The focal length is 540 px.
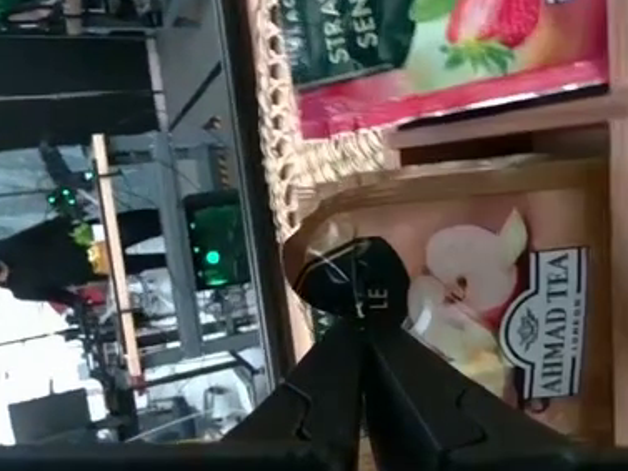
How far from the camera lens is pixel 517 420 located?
6.4 cm

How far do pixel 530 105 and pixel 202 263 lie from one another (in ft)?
8.214

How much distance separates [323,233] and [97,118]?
392.8 cm

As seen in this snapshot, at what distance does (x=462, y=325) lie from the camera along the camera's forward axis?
10.7cm

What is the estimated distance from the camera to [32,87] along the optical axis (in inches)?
138.11

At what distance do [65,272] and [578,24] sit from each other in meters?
3.024

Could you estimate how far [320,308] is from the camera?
0.350 feet

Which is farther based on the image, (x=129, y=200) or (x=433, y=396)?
(x=129, y=200)

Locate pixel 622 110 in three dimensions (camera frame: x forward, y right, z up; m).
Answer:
(0.087, 0.050, 0.020)

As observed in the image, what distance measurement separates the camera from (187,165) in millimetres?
2992

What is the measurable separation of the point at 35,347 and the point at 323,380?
3.802 m

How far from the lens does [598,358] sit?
111mm

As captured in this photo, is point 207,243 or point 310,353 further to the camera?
point 207,243

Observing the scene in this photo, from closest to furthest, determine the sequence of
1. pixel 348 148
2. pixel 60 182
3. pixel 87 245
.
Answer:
pixel 348 148
pixel 87 245
pixel 60 182

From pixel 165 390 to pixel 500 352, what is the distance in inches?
128.61

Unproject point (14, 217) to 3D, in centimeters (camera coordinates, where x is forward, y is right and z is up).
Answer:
(342.2, -190.8, 11.6)

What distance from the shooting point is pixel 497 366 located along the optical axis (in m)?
0.109

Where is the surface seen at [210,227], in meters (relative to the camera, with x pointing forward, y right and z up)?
(2.537, -0.484, 0.038)

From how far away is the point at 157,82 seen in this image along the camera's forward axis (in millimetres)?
3800

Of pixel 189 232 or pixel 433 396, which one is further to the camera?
pixel 189 232

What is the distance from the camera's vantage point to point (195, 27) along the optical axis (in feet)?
10.850

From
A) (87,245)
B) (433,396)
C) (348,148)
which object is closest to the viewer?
(433,396)
